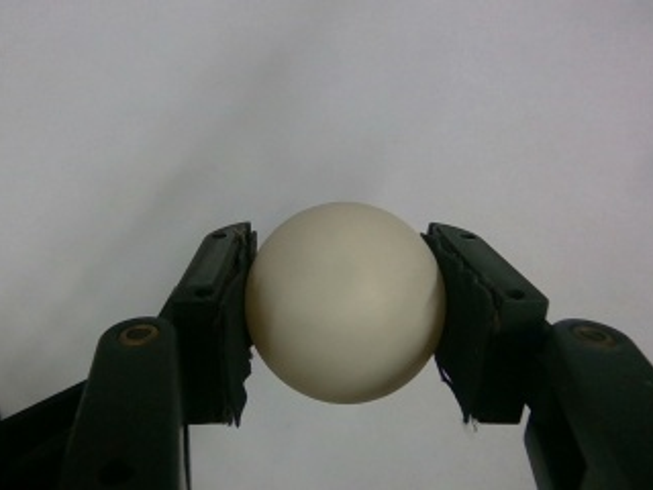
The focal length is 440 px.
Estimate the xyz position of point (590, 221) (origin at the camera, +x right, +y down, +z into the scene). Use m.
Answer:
(0.140, -0.013, 0.243)

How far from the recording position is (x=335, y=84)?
0.808ft

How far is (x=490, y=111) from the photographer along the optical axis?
0.249m

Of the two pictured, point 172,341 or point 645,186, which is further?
point 645,186

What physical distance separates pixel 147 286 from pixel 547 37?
0.260 meters

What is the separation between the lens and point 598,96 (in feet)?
0.833

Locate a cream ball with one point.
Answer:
[343, 301]

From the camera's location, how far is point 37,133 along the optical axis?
23.3 centimetres

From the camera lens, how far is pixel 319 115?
0.798 ft

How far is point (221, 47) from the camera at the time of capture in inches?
9.68

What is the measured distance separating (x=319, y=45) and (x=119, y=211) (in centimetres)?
14.3

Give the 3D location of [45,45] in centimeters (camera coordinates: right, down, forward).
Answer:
(-16.0, -11.3, 24.1)

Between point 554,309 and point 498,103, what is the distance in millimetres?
115

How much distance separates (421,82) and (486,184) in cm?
6.7

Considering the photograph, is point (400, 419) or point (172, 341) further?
point (400, 419)

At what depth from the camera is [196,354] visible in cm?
7.5

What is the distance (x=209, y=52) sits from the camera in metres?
0.245

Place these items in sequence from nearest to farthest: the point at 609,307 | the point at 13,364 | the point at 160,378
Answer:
the point at 160,378 → the point at 13,364 → the point at 609,307
